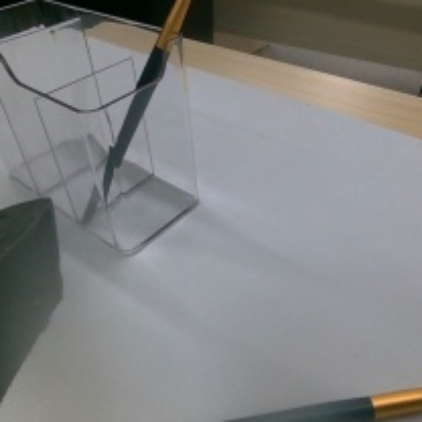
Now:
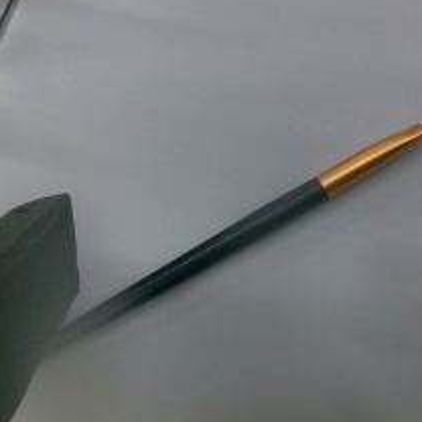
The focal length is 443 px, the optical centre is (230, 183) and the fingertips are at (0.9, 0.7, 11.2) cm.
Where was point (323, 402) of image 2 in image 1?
out of view
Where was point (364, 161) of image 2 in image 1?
[411, 397]
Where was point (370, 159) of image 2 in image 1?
[416, 397]
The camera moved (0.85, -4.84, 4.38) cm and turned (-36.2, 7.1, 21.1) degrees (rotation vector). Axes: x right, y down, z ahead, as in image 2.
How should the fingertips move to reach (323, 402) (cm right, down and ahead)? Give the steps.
In image 1: out of view, so can't triangulate
Depth by eye ≈ 12.4 cm
Right of the camera = (x - centre x) · depth / focal length = (323 - 230) · 12.4 / 443 = 2.6 cm
Down from the camera = (y - centre y) · depth / focal length = (402 - 183) · 12.4 / 443 = 6.1 cm
Offset = (right, down, depth) - fingertips = (2.6, 6.1, 12.4) - (0.9, 0.7, 11.2) = (1.7, 5.4, 1.2) cm
Between the fingers? no
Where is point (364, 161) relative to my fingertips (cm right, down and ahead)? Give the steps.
In image 1: (411, 397)
Lens distortion: small
Corrected for the turn = (411, 397) rotated by (36.2, -7.1, -21.1) degrees = (351, 42)
Shift in y = 42 - 161 = -119 px
Pixels from centre = 42 - 183 = -141 px
Depth = (focal length · move down - pixels from centre · move ahead) / shift = (443 · (-4.84) - (-141) · 4.38) / (-119) = (-2144.12 - (-617.58)) / (-119) = -1526.54 / (-119) = 12.8 cm
Right of the camera = (x - centre x) · depth / focal length = (364 - 230) · 12.8 / 443 = 3.9 cm
Down from the camera = (y - centre y) · depth / focal length = (161 - 183) · 12.8 / 443 = -0.6 cm
Offset = (right, down, depth) - fingertips = (3.9, -0.6, 12.8) - (0.9, 0.7, 11.2) = (3.0, -1.3, 1.6) cm
Between the fingers? no
